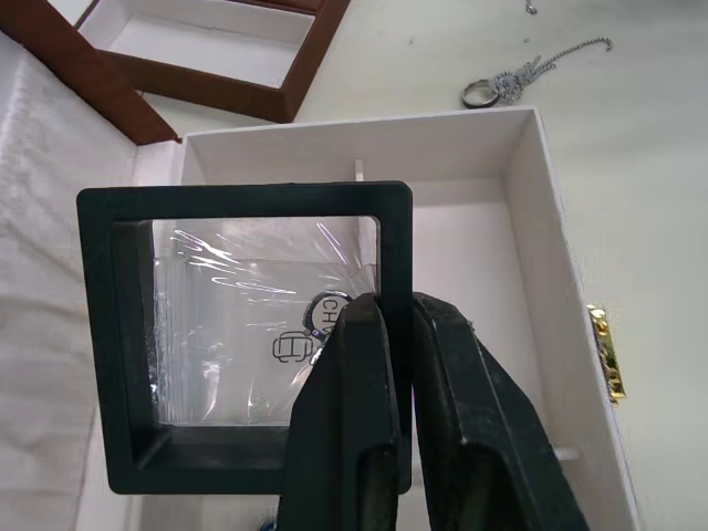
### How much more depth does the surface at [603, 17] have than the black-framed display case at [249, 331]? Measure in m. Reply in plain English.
The surface at [603, 17] is farther from the camera than the black-framed display case at [249, 331] by 0.176m.

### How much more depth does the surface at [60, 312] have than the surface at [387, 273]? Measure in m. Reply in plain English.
The surface at [60, 312] is farther from the camera than the surface at [387, 273] by 0.057m.

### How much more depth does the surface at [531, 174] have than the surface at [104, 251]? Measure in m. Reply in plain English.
The surface at [531, 174] is farther from the camera than the surface at [104, 251] by 0.108m.

